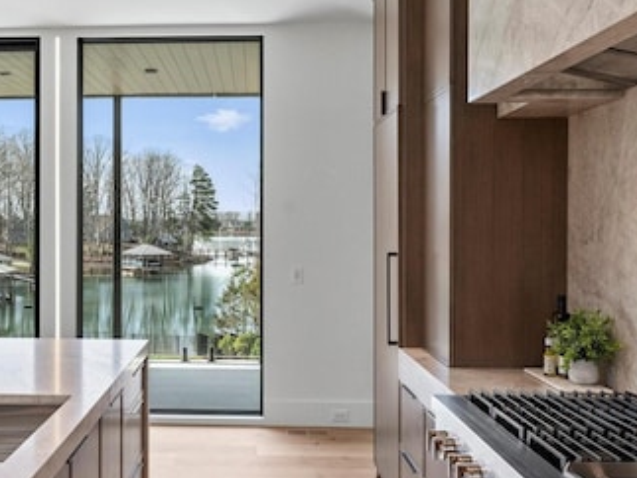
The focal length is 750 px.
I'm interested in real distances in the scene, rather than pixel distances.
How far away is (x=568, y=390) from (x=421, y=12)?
1.83 m

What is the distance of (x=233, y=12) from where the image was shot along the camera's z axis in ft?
16.3

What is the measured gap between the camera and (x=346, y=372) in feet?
17.6

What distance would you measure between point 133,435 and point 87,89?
3186mm

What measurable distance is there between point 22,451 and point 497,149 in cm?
212

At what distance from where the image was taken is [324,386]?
537 cm

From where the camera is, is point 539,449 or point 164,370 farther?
point 164,370

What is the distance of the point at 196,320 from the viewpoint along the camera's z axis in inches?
215

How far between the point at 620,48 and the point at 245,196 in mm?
3651

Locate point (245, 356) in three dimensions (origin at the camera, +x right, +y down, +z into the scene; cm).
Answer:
(-55, 87, 551)

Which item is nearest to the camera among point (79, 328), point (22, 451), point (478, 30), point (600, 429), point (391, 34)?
point (22, 451)

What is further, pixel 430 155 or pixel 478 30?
pixel 430 155

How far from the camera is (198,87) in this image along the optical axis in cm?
541

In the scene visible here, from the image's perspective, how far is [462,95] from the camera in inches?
119

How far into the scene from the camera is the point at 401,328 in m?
3.52

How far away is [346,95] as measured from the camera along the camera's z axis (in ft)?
17.5

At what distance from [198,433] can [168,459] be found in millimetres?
625

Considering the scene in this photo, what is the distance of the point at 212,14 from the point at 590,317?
3.33m

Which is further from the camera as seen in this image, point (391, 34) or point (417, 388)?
point (391, 34)

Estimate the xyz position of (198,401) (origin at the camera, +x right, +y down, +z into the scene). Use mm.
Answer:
(-887, 1190, 5405)

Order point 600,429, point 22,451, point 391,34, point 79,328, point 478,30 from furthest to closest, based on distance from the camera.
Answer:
point 79,328, point 391,34, point 478,30, point 600,429, point 22,451

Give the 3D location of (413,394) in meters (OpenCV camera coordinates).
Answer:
(0.38, 0.64, 3.17)

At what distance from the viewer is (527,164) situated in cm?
302
